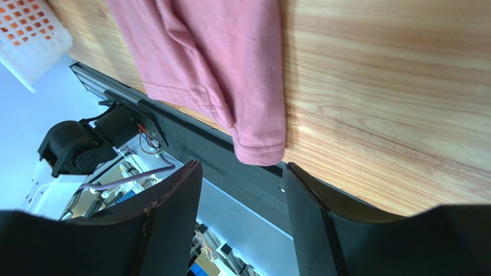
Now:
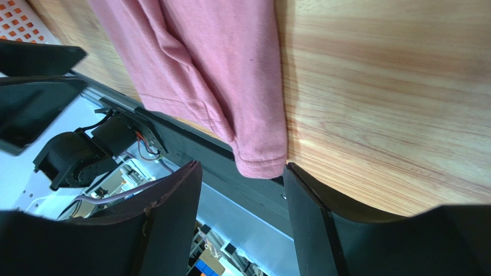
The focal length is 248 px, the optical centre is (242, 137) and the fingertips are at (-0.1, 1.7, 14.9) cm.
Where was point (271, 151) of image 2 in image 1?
[269, 137]
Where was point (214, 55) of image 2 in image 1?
[218, 38]
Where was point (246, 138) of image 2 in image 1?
[246, 123]
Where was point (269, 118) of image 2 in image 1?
[268, 101]
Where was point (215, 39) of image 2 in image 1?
[219, 22]
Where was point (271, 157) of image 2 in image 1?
[269, 143]
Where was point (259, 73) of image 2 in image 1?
[260, 52]
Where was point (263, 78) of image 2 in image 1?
[264, 58]
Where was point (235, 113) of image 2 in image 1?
[236, 99]
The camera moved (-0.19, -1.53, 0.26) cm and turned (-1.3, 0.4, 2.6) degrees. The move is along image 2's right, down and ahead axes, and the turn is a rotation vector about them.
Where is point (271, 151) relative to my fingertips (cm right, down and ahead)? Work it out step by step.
Same point in image 1: (269, 137)
Lens distortion: small
Without the rotation = (269, 137) rotated by (1.3, -0.4, -2.6) degrees = (267, 130)
Disparity in y = 130 - 151 = -21 px
Pixels from centre = 130 - 137 = -7 px
Depth = (focal length × move down - pixels from centre × move ahead) / disparity = (248 × (-1.53) - (-7) × 0.26) / (-21) = (-379.44 - (-1.82)) / (-21) = -377.62 / (-21) = 18.0 cm
Right of the camera = (x - centre x) × depth / focal length = (271 - 242) × 18.0 / 248 = 2.1 cm
Down from the camera = (y - centre y) × depth / focal length = (151 - 137) × 18.0 / 248 = 1.0 cm
From the fingertips = (right, down, depth) - fingertips = (2.1, 1.0, 18.0) - (-0.1, 1.7, 14.9) = (2.2, -0.7, 3.1) cm
Between the fingers? no
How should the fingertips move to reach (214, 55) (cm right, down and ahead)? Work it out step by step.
Same point in image 1: (218, 38)
Lens distortion: small
Without the rotation = (218, 38) rotated by (1.3, -0.4, -2.6) degrees = (211, 33)
Disparity in y = 33 - 55 = -22 px
Pixels from centre = 33 - 137 = -104 px
Depth = (focal length × move down - pixels from centre × move ahead) / disparity = (248 × (-1.53) - (-104) × 0.26) / (-22) = (-379.44 - (-27.04)) / (-22) = -352.4 / (-22) = 16.0 cm
Right of the camera = (x - centre x) × depth / focal length = (214 - 242) × 16.0 / 248 = -1.8 cm
Down from the camera = (y - centre y) × depth / focal length = (55 - 137) × 16.0 / 248 = -5.3 cm
From the fingertips = (right, down, depth) - fingertips = (-1.8, -5.3, 16.0) - (-0.1, 1.7, 14.9) = (-1.7, -7.0, 1.1) cm
Between the fingers? no
